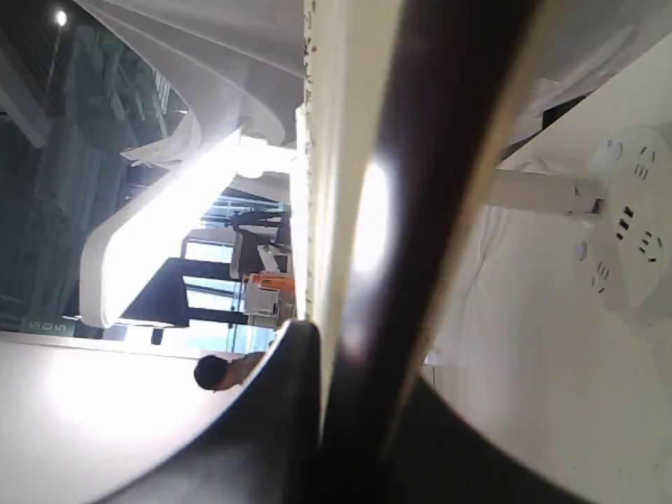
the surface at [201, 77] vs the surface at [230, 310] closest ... The surface at [201, 77].
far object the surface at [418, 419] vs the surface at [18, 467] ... The surface at [18, 467].
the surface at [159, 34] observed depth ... 6.8 feet.
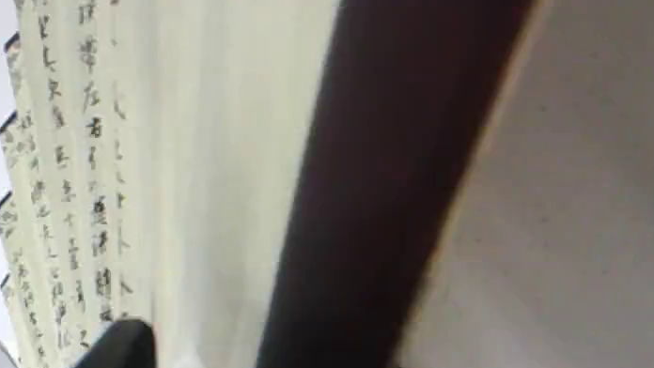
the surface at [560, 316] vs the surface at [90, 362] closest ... The surface at [90, 362].
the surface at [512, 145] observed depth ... 0.5 feet.
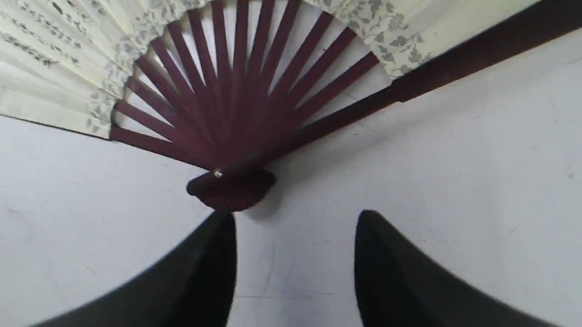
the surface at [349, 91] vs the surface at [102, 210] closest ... The surface at [349, 91].
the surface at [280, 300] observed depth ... 0.9 feet.
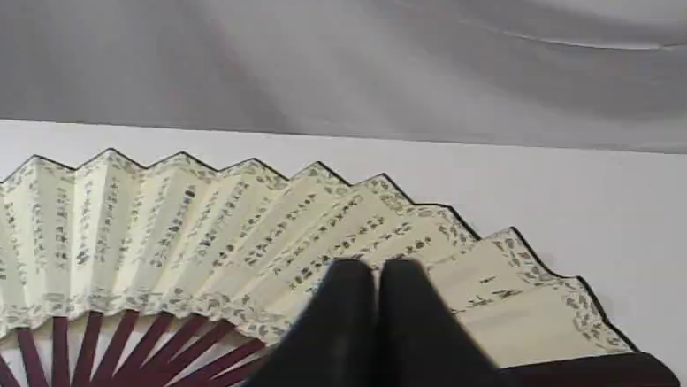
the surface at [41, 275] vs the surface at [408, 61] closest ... The surface at [41, 275].
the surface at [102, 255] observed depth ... 1.7 feet.
